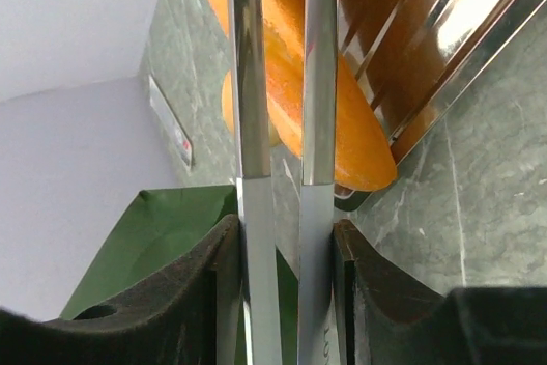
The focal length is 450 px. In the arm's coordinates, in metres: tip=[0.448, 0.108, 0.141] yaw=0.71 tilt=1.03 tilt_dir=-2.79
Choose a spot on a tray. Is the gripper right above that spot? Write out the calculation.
Tray: pixel (481, 16)
Where the gripper would land: (533, 128)
Error right in the image ~ -0.038 m
Error up in the image ~ 0.043 m
Image right, in the arm's axes = (cos(yaw), sin(yaw)) = (cos(0.71), sin(0.71)) = (0.758, 0.652)
Image up, in the arm's axes = (-sin(yaw), cos(yaw)) = (-0.652, 0.758)
Move = error right * image right + error up * image up = -0.038 * (0.758, 0.652) + 0.043 * (-0.652, 0.758) = (-0.057, 0.008) m
New position = tip + move = (0.448, 0.108) + (-0.057, 0.008) = (0.391, 0.116) m
Length of the move = sqrt((-0.057)**2 + 0.008**2) = 0.058 m
Lined up (within 0.02 m)? 0.058 >= 0.02, so no
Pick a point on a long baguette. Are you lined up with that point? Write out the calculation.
Long baguette: pixel (360, 143)
Where the gripper would land: (533, 128)
Error right in the image ~ -0.072 m
Error up in the image ~ -0.029 m
Image right, in the arm's axes = (cos(yaw), sin(yaw)) = (cos(0.71), sin(0.71)) = (0.758, 0.652)
Image up, in the arm's axes = (-sin(yaw), cos(yaw)) = (-0.652, 0.758)
Move = error right * image right + error up * image up = -0.072 * (0.758, 0.652) + (-0.029) * (-0.652, 0.758) = (-0.036, -0.069) m
New position = tip + move = (0.448, 0.108) + (-0.036, -0.069) = (0.412, 0.039) m
Length of the move = sqrt((-0.036)**2 + (-0.069)**2) = 0.078 m
Lined up (within 0.02 m)? 0.078 >= 0.02, so no
